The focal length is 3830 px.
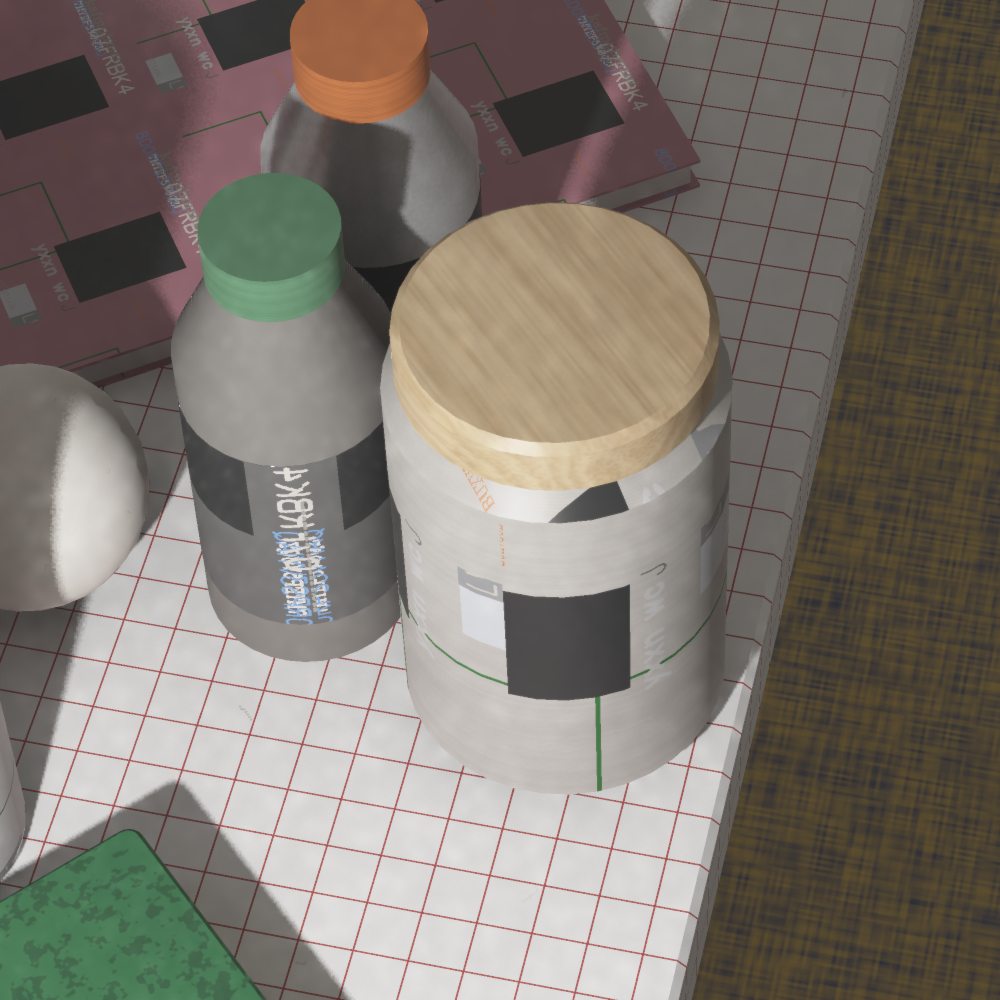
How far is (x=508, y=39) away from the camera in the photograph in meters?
0.98

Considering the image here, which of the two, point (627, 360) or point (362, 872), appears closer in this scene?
point (627, 360)

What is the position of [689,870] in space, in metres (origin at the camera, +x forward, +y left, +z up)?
(0.844, -0.042, -0.082)

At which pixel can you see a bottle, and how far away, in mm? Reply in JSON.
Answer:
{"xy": [287, 424], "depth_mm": 811}

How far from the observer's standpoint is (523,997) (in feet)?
2.71

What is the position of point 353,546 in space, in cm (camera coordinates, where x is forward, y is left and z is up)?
(85.0, 3.3, -1.0)

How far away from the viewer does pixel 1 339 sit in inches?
36.53

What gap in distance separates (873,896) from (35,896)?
880 millimetres

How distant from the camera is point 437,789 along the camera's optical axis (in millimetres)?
858

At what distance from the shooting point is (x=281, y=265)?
0.79 m

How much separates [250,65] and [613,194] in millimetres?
102

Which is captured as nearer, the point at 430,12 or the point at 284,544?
the point at 284,544

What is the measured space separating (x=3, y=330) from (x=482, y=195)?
123 millimetres

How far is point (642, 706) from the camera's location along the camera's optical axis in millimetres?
829

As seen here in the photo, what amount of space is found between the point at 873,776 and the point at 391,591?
841 mm

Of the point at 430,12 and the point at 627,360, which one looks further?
the point at 430,12

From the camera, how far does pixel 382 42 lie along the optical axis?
2.714 ft

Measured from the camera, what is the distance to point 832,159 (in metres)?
0.97
